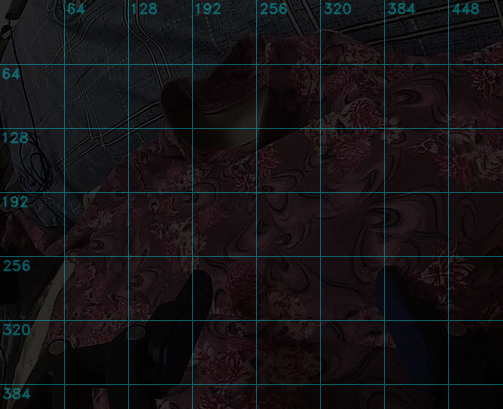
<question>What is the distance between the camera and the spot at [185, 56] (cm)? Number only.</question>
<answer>23.9</answer>
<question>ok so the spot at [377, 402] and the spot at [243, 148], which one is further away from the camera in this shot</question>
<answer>spot at [243, 148]</answer>
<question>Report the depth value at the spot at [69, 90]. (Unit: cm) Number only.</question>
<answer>33.0</answer>
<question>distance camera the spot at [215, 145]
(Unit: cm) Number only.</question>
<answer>21.8</answer>
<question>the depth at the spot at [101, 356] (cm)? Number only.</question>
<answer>7.2</answer>
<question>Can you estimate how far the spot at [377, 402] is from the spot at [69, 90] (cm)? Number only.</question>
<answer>45.2</answer>
